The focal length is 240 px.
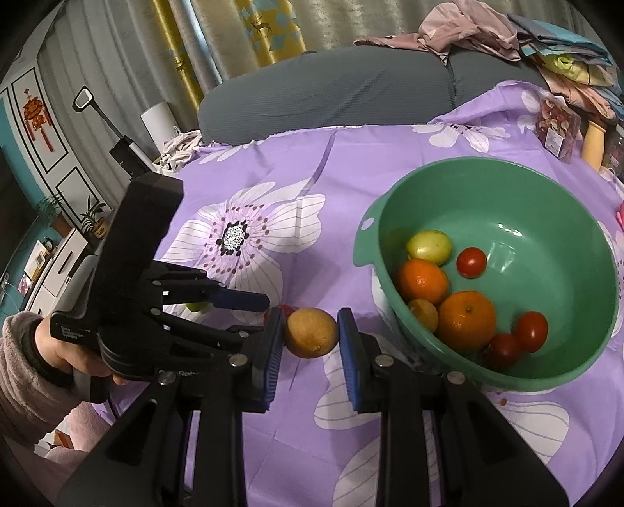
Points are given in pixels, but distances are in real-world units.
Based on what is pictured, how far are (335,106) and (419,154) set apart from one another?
11.31 inches

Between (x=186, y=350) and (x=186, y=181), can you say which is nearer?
(x=186, y=350)

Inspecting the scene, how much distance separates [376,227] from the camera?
0.492ft

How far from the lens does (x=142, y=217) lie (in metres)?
0.08

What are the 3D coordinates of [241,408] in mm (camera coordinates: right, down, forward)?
(-23, 50, 63)

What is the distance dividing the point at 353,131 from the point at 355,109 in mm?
98

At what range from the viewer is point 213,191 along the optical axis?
416 mm

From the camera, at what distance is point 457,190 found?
0.636ft

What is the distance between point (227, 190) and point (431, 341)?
15.89 inches

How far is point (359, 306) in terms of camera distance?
167mm

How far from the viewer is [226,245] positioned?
0.946 ft

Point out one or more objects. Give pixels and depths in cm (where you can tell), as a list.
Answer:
- purple cloth (296, 164): 39.6 cm
- yellow-green fruit (429, 246): 18.4 cm
- yellow-brown citrus fruit (311, 332): 10.1 cm
- snack box (555, 127)
- yellow bottle (594, 142)
- green bowl (577, 374)

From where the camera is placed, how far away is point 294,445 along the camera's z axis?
11.8cm

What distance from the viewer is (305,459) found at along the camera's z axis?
10.7cm

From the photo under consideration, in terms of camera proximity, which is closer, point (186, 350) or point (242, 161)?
point (186, 350)

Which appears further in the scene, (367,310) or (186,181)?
(186,181)

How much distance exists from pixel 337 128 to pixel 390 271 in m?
0.48

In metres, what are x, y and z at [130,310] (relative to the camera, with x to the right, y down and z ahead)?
(-0.095, 0.029, 0.094)
